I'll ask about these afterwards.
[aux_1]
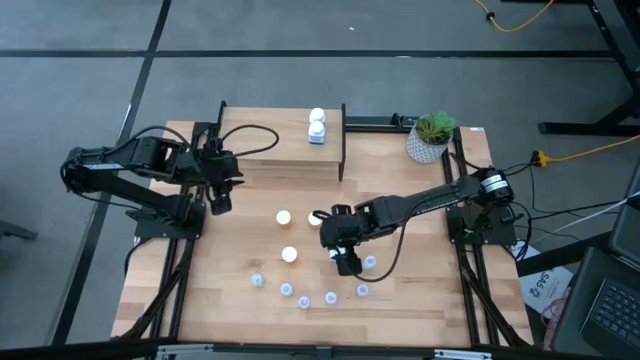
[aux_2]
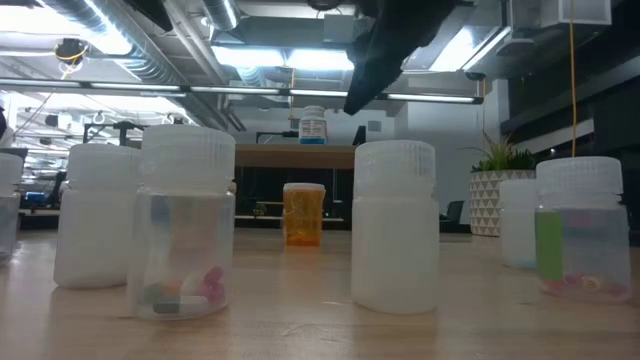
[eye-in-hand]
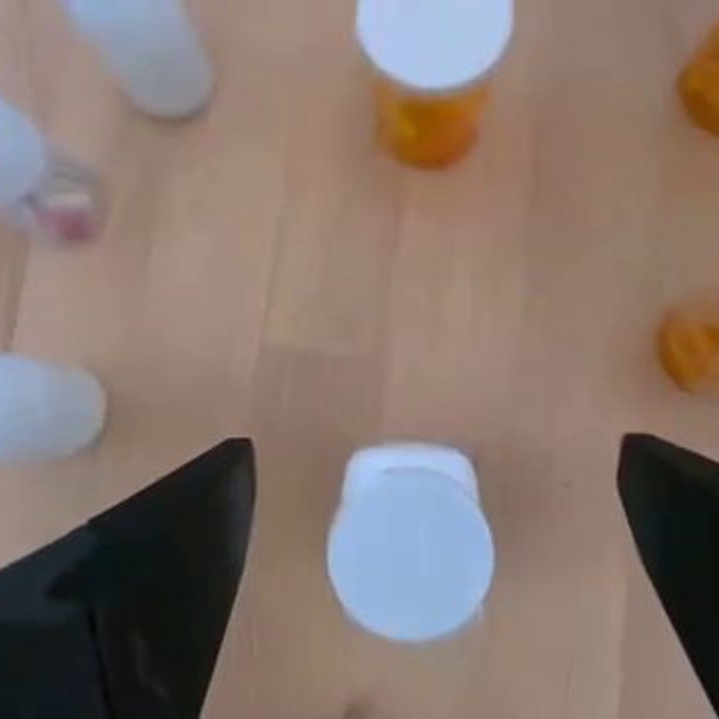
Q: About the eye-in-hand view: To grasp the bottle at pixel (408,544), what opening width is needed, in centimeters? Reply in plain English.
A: That'd be about 3.8 centimetres.
